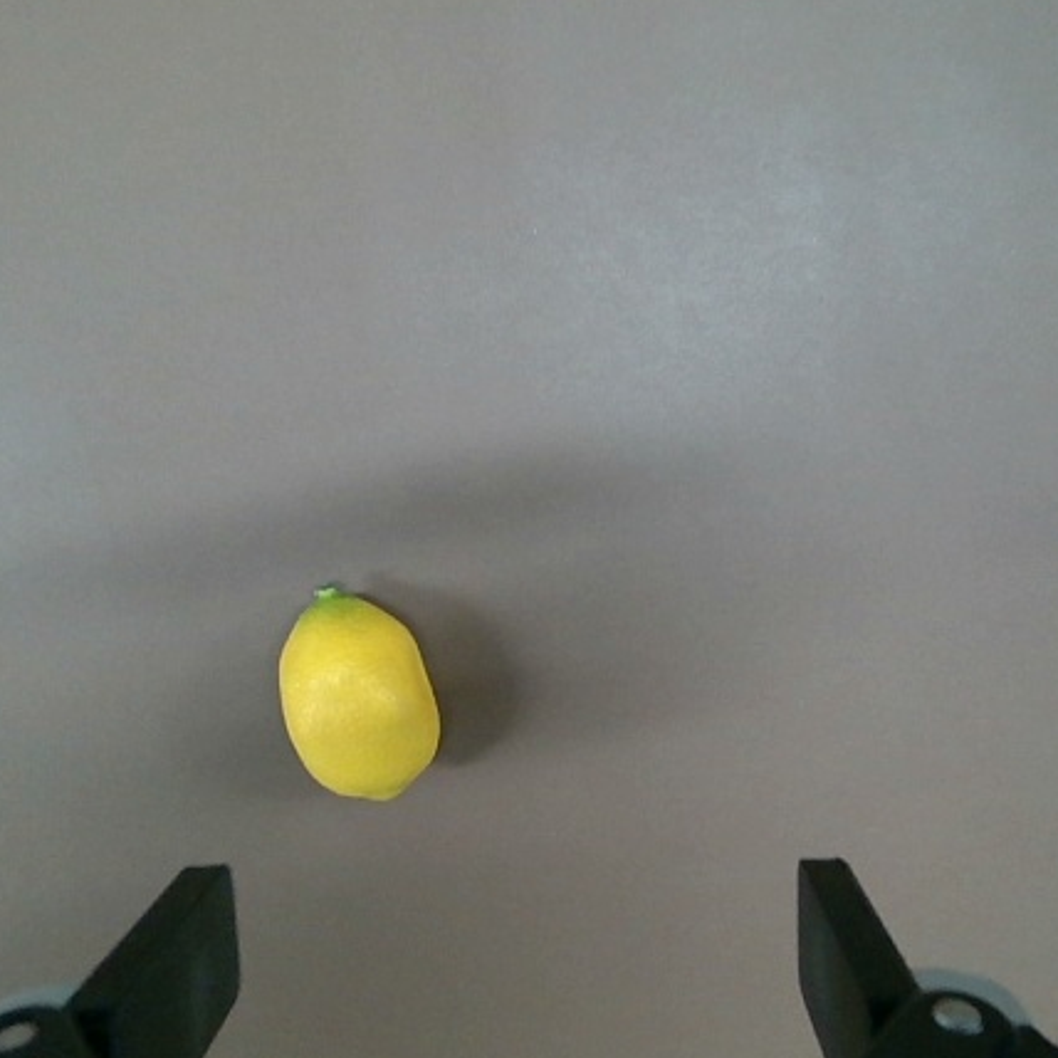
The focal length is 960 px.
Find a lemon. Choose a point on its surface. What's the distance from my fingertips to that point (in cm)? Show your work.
Where the fingertips would meet: at (519, 873), depth ~ 16.4 cm
Lemon: at (362, 698), depth ~ 38.3 cm
Forward = object depth - fingertip depth = 38.3 - 16.4 = 21.9 cm
Right of the fingertips ~ -7.7 cm
Down from the fingertips ~ 0.9 cm
Distance = sqrt(forward**2 + right**2 + down**2) = sqrt(21.9**2 + (-7.7)**2 + 0.9**2) = 23.2 cm
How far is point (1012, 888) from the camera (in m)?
0.455
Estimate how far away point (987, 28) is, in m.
0.393
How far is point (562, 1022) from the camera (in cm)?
47.0
